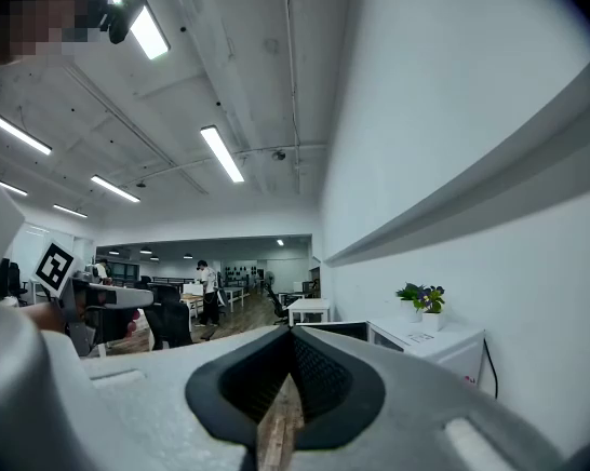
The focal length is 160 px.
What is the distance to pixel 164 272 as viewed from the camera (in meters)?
4.345

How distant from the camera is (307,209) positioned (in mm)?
3765

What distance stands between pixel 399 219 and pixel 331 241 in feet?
5.458

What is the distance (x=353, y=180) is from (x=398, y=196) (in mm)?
671

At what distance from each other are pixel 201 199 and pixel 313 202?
287.8 centimetres

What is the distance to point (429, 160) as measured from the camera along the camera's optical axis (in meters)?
0.483

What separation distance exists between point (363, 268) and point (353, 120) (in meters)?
1.369

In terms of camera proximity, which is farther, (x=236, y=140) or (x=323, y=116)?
(x=236, y=140)

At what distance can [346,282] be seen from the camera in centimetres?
220.2

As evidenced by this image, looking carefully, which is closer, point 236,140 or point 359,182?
point 359,182

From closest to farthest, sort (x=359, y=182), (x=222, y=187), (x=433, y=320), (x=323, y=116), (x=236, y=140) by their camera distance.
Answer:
1. (x=433, y=320)
2. (x=359, y=182)
3. (x=323, y=116)
4. (x=236, y=140)
5. (x=222, y=187)

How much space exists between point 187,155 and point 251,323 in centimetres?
389.1

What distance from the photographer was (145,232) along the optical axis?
12.170ft

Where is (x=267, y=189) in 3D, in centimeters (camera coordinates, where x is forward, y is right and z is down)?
(366.8, -62.8, -105.7)

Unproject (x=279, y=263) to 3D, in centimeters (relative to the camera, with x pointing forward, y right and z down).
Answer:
(472.3, -46.2, 80.7)

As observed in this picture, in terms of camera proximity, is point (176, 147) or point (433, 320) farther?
point (176, 147)

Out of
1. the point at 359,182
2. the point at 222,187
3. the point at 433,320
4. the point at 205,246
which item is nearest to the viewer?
the point at 433,320

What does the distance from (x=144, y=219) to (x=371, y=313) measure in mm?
5854

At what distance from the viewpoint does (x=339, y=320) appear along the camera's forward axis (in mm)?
2499

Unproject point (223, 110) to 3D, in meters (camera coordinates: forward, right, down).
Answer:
(1.826, -0.955, -1.703)

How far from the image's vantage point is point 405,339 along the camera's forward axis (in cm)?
41.9

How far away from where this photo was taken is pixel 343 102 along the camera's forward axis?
132.5cm

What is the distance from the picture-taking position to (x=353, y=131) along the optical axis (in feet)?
3.940
